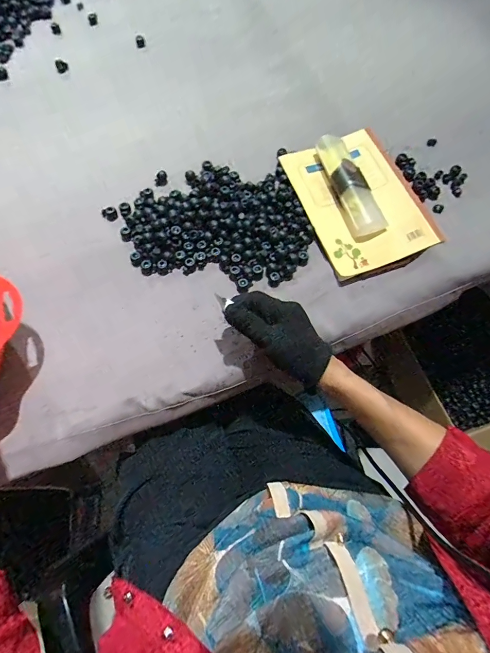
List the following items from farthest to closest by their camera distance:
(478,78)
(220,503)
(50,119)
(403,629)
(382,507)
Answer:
(478,78), (50,119), (220,503), (382,507), (403,629)

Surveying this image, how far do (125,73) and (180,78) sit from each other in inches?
3.74

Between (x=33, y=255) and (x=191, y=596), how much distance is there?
1.420 feet

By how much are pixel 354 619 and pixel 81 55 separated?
84.1 centimetres

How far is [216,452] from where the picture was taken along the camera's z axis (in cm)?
43.5

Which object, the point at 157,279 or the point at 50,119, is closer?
the point at 157,279

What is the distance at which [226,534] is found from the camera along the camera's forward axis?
343mm

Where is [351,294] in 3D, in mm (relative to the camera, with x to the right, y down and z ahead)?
(136, -41, 439)

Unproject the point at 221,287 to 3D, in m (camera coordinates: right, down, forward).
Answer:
(-0.030, -0.050, 0.436)

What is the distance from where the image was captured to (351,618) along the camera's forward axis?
24.9cm

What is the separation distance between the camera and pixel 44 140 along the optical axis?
55.0 centimetres

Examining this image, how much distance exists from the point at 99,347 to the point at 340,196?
1.189 ft

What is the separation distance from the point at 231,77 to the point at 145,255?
35.5cm

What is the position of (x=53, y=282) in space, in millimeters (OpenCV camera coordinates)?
(-242, -56, 436)

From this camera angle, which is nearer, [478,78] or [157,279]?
[157,279]

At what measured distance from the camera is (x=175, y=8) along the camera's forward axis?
2.178 ft

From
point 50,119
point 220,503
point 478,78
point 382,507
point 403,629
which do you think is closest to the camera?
point 403,629

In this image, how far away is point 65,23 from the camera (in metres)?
0.629

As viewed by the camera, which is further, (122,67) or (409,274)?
(122,67)

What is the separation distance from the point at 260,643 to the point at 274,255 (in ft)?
1.222

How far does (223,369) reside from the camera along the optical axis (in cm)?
39.4

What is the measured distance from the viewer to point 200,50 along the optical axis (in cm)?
58.7

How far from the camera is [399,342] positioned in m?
0.750
